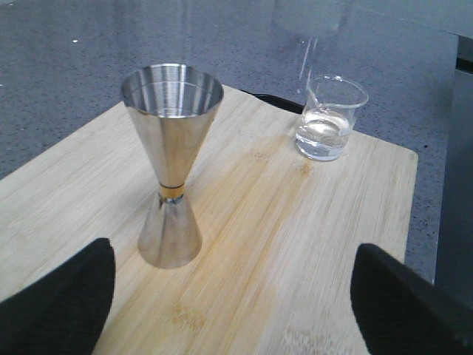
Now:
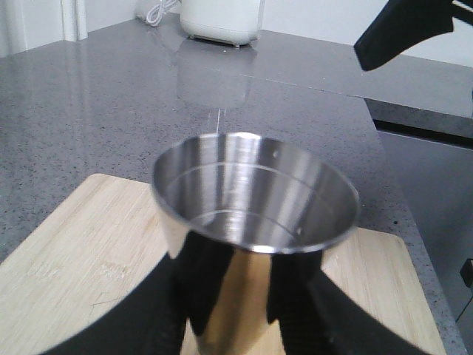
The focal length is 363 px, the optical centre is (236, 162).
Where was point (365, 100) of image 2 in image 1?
[459, 37]
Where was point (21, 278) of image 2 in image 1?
[115, 123]
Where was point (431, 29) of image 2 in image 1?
out of view
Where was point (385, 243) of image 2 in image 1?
[398, 154]
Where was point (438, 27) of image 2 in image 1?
out of view
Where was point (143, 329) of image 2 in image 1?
on the gripper
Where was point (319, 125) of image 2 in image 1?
[392, 56]
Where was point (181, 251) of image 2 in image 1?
on the gripper
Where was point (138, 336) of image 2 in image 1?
on the gripper
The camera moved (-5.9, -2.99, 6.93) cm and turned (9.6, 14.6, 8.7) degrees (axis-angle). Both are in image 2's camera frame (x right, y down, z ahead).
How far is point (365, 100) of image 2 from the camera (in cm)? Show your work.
Match in image 1: (459, 37)
Lens distortion: small
Without the rotation = (459, 37) rotated by (-9.6, -14.6, -8.7) degrees = (327, 90)
Parallax in x = 327 - 365 = -38 px
Pixels from centre = 327 - 236 = 91 px
Depth = (focal length * move right - pixels from centre * move ahead) / parallax = (363 * (-5.9) - 91 * 6.93) / (-38) = (-2141.7 - 630.63) / (-38) = -2772.33 / (-38) = 73.0 cm
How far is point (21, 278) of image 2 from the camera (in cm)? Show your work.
Match in image 1: (115, 123)
Lens distortion: small
Without the rotation = (115, 123) rotated by (-9.6, -14.6, -8.7) degrees = (0, 212)
Parallax in y = 212 - 278 = -66 px
Pixels from centre = 212 - 162 = 50 px
Depth = (focal length * move down - pixels from centre * move ahead) / parallax = (363 * (-2.99) - 50 * 6.93) / (-66) = (-1085.37 - 346.5) / (-66) = -1431.87 / (-66) = 21.7 cm
